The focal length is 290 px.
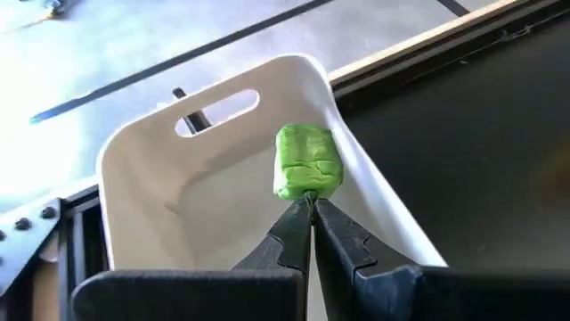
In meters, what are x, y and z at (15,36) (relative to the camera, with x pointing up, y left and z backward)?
(0.836, 1.788, -1.888)

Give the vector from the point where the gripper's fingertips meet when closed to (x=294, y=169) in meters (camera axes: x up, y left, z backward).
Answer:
(0.017, 0.007, 0.005)

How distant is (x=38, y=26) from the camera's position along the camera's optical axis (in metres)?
1.911

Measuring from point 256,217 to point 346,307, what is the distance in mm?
147

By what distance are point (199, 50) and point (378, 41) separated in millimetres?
939

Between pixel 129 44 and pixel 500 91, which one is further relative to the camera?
pixel 129 44

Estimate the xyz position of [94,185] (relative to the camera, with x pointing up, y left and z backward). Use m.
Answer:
(-0.018, 0.154, -0.229)

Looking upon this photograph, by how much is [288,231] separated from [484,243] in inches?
6.71

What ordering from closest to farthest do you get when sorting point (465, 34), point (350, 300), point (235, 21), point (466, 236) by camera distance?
point (350, 300), point (466, 236), point (465, 34), point (235, 21)

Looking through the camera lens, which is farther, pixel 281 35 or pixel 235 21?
pixel 235 21

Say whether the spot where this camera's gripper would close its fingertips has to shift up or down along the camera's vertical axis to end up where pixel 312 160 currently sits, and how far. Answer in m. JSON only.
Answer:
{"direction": "up", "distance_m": 0.020}

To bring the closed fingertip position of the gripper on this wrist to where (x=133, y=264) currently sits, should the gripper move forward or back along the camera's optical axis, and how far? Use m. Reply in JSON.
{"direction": "forward", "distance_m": 0.031}

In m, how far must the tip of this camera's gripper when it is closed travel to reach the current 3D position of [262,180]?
0.115

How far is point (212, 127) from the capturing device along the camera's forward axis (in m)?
0.188

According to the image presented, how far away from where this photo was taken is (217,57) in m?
1.520

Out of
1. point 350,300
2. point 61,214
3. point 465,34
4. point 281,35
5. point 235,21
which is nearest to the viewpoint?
point 350,300

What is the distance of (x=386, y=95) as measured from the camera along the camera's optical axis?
248 millimetres

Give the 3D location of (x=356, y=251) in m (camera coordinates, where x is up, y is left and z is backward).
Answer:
(-0.020, -0.016, -0.066)

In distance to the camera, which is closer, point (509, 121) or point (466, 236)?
point (466, 236)

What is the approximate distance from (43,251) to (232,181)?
14.7cm

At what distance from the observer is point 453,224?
0.193 meters

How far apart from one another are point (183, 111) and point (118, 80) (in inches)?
65.62

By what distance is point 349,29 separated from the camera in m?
1.463

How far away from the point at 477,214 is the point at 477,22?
175mm

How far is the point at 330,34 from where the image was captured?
146.1 centimetres

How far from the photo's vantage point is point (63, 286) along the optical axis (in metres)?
0.193

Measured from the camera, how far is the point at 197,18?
1708mm
